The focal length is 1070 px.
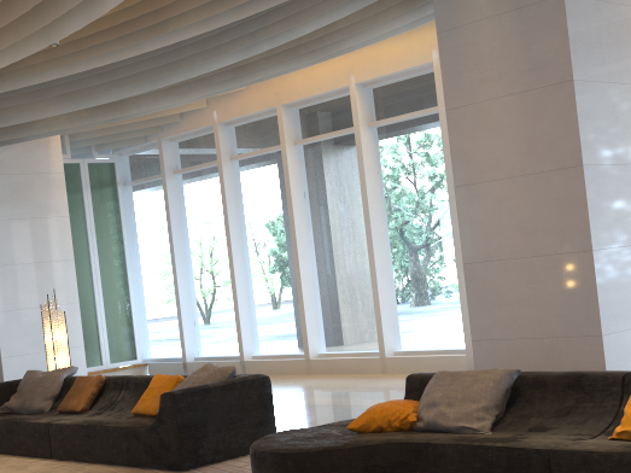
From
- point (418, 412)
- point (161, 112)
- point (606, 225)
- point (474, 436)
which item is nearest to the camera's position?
point (474, 436)

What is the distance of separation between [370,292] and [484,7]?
18.2ft

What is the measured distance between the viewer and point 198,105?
15110 mm

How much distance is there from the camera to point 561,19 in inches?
305

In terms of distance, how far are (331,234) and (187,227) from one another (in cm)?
311

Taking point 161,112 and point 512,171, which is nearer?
point 512,171

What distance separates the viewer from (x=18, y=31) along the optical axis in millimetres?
9424

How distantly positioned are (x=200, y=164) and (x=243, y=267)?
1677mm

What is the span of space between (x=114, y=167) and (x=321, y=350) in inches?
196

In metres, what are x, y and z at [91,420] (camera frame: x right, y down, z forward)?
(-1.81, 1.49, 8.79)

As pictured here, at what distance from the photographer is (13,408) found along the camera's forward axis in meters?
10.2

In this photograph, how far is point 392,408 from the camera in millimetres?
6431

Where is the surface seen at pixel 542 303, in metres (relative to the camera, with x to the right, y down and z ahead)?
(1.72, 0.51, 8.03)

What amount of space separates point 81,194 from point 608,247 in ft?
33.9

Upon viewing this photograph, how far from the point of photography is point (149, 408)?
8.67 meters

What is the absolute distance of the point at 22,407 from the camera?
10146mm

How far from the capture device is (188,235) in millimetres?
15970

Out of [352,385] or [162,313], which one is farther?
[162,313]

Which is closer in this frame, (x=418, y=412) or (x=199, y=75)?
(x=418, y=412)

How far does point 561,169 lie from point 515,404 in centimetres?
231

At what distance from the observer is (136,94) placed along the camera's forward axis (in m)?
13.1

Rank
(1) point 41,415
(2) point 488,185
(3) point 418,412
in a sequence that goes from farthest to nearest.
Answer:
1. (1) point 41,415
2. (2) point 488,185
3. (3) point 418,412

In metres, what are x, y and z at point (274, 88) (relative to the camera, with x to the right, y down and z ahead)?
(-0.52, -1.91, 13.97)
